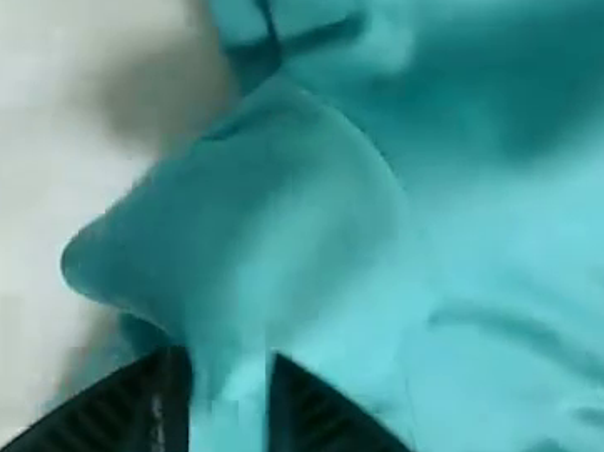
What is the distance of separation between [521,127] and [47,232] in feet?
0.323

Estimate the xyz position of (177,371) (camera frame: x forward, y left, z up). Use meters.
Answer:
(0.126, 0.021, -0.025)

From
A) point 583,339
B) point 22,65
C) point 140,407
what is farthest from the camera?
point 583,339

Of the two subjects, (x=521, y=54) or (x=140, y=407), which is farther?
(x=521, y=54)

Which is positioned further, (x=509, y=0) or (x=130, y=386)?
(x=509, y=0)

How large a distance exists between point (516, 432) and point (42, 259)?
4.62 inches

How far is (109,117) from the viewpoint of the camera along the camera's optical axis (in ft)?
0.497

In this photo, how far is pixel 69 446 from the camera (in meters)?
0.102

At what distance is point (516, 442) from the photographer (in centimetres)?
18.4

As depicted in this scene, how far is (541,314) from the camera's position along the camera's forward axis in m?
0.173

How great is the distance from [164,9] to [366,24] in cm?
3.9

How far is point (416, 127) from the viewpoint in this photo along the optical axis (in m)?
0.153

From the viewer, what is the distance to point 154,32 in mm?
149

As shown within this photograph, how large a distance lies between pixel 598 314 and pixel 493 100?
0.057 meters

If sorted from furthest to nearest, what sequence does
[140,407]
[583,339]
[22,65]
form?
1. [583,339]
2. [22,65]
3. [140,407]

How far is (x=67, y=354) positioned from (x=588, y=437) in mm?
126

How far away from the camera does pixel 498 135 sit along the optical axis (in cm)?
15.4

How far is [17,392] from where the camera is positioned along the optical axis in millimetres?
163

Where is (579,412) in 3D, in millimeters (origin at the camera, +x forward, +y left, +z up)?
(185, -66, -45)

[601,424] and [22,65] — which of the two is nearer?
[22,65]

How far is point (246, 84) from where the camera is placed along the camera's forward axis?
0.502 ft

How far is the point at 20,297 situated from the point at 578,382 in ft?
0.423

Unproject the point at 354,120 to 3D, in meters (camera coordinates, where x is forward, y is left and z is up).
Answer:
(0.151, -0.010, 0.021)
